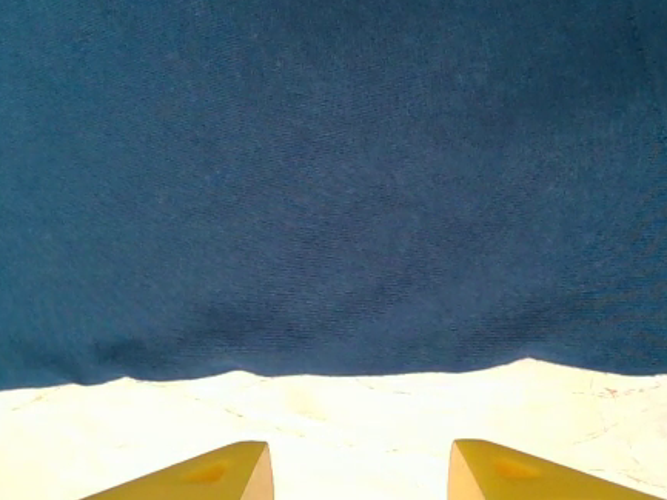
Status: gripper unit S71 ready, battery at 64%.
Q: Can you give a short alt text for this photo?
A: Fabric edge on a pale surface, near a gripper
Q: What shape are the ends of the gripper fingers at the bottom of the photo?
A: The gripper fingers are wedge-shaped, narrowing towards their ends.
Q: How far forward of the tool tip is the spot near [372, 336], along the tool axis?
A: 77 millimetres
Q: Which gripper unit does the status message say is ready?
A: Unit S71
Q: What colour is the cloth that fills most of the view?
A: The cloth is dark blue.
